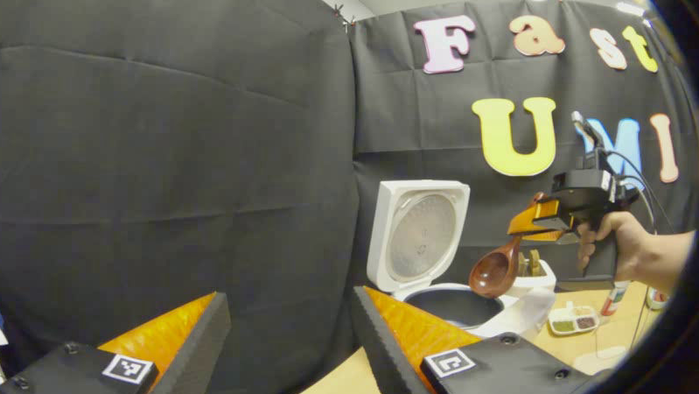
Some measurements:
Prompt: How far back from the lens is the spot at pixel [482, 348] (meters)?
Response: 0.081

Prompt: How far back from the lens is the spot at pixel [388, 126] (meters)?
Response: 1.214

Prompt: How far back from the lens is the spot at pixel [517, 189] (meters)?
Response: 0.939

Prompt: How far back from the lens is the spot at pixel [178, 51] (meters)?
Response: 0.534

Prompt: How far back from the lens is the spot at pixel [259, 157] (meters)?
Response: 0.840

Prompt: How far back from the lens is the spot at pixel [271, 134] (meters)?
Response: 0.878

